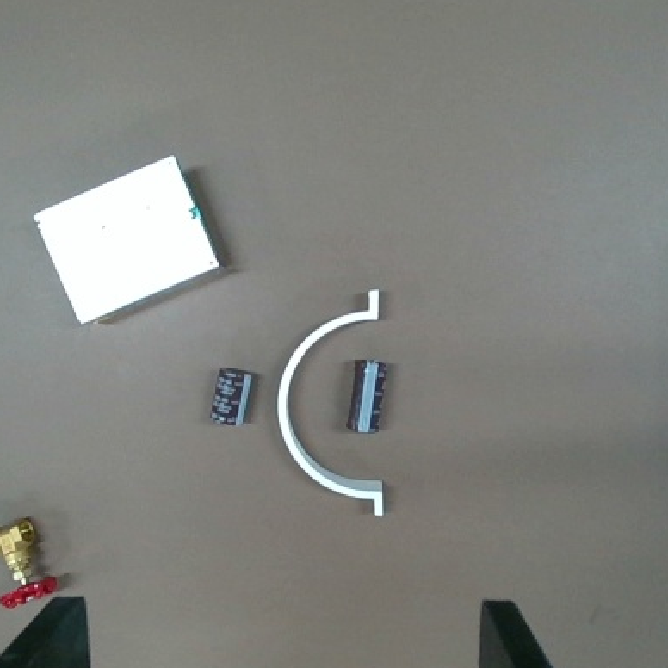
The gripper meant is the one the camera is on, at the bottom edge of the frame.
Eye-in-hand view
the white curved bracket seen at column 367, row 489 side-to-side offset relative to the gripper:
1.8 inches right
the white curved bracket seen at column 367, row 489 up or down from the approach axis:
down
